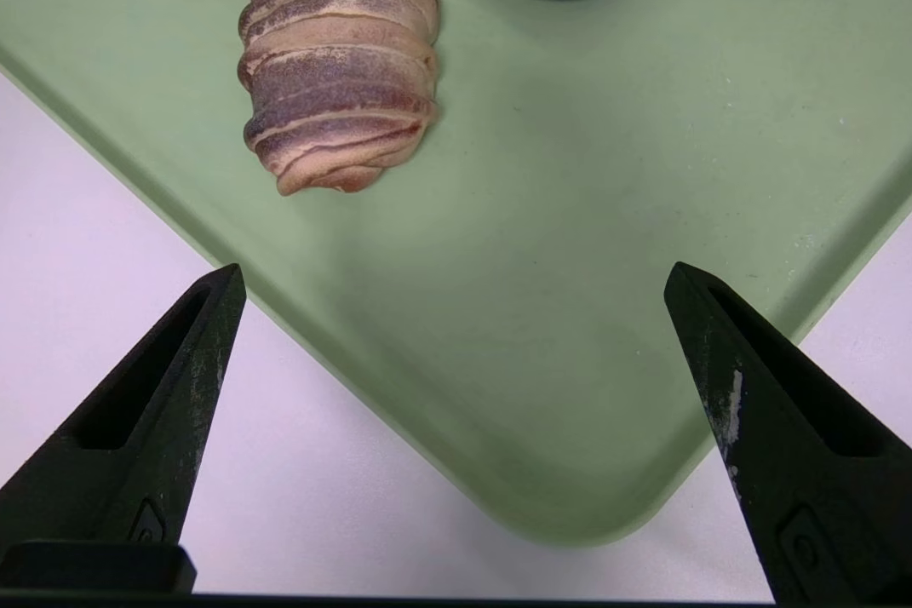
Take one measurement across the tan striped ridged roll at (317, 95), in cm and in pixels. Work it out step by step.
Real span: about 6.0 cm
Endpoints: (251, 95), (433, 95)
Span in pixels = 433 - 251 = 182 px
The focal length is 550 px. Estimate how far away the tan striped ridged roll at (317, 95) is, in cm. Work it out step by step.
Depth = focal length * real span / span in pixels = 550 * 6.0 / 182 = 18.1 cm
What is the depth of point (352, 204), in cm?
20.7
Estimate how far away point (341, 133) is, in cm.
17.1
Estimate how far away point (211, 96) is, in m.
0.228
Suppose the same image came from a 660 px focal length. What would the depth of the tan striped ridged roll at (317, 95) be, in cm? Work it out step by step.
Depth = focal length * real span / span in pixels = 660 * 6.0 / 182 = 21.8 cm
